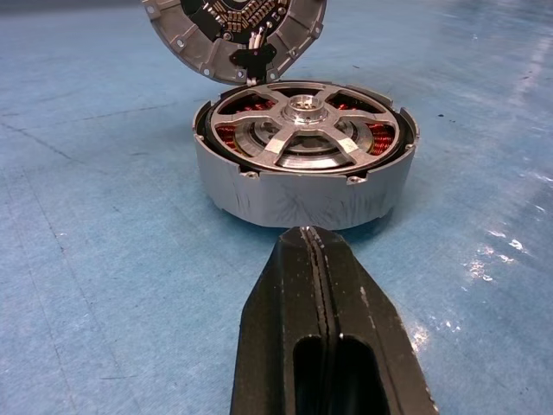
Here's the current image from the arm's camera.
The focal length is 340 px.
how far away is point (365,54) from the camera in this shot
33.1 centimetres.
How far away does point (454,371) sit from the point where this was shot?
9.8 centimetres.
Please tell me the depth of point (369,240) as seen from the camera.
13.9 centimetres.
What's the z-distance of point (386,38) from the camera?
37.9 centimetres.
